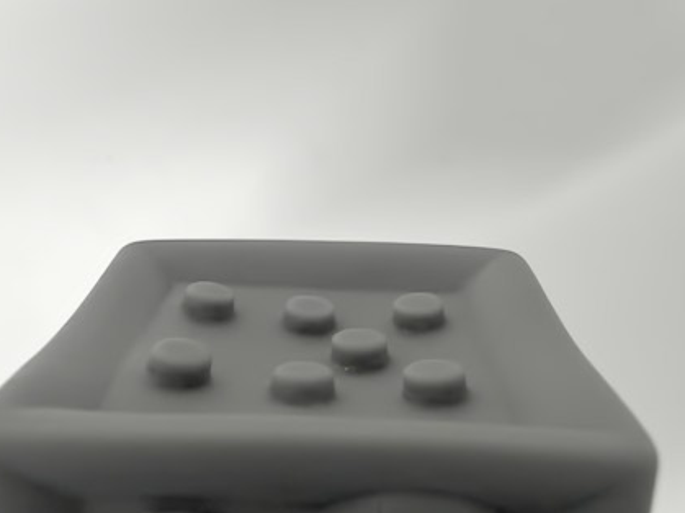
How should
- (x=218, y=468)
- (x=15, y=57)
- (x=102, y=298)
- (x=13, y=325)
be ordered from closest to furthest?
(x=218, y=468)
(x=102, y=298)
(x=15, y=57)
(x=13, y=325)

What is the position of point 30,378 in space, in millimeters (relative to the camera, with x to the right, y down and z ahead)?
(-29, 11, 76)

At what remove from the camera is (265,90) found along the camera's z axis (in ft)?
0.708

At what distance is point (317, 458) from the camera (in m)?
0.070

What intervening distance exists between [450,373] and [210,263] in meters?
0.037

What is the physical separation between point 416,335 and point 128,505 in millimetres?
36

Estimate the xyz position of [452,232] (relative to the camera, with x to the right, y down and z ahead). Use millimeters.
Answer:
(30, -6, 226)

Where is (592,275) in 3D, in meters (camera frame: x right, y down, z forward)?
(0.069, 0.005, 0.230)

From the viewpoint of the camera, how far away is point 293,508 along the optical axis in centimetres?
7.2

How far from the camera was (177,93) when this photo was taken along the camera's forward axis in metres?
0.216

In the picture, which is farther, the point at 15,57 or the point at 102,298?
the point at 15,57

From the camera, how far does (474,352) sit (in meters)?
0.088

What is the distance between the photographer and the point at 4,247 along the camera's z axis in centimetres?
22.8

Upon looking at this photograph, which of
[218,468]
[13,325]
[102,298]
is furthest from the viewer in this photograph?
[13,325]

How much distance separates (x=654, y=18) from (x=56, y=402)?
0.186 meters

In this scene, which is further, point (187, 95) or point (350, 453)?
point (187, 95)

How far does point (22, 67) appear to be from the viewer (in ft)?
0.703

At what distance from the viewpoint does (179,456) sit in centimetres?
6.9

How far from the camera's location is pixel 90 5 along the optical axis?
0.210 meters

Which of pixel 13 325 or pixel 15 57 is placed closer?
pixel 15 57

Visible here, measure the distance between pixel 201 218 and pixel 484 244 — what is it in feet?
0.255
